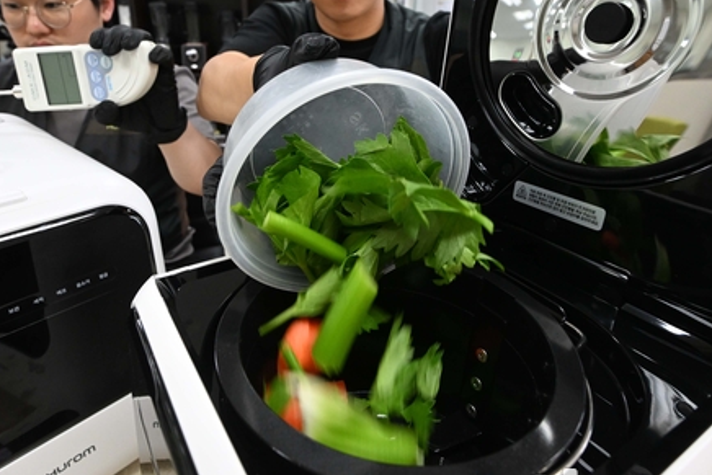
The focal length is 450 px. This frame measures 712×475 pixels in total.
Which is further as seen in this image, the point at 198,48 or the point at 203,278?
the point at 198,48

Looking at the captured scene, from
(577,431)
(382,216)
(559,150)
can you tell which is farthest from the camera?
(559,150)

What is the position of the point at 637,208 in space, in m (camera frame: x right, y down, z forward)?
(0.21, -0.02, 0.35)

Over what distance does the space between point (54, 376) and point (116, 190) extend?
19cm

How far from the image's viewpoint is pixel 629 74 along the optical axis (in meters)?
0.35

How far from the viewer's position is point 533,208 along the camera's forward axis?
1.36 ft

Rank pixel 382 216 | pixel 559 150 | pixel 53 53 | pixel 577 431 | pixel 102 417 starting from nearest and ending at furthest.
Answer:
1. pixel 577 431
2. pixel 382 216
3. pixel 559 150
4. pixel 102 417
5. pixel 53 53

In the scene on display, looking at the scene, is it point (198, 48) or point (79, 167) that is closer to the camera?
point (79, 167)

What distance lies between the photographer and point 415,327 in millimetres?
405

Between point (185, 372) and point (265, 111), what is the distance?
0.57ft

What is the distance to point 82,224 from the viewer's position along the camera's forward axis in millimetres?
404

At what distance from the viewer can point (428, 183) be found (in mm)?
305

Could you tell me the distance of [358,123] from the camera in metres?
0.39

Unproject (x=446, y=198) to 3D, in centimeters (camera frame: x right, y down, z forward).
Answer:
(6, -3, 29)

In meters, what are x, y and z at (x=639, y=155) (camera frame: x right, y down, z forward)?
(0.21, -0.06, 0.35)

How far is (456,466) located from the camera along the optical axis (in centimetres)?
24

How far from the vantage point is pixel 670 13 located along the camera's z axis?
1.04 ft

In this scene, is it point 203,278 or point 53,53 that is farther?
point 53,53

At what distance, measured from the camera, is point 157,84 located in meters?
0.67

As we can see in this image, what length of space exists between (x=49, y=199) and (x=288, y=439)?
0.32 metres

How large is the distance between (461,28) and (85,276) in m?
0.43

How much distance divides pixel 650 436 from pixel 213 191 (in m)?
0.37

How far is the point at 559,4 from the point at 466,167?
150mm
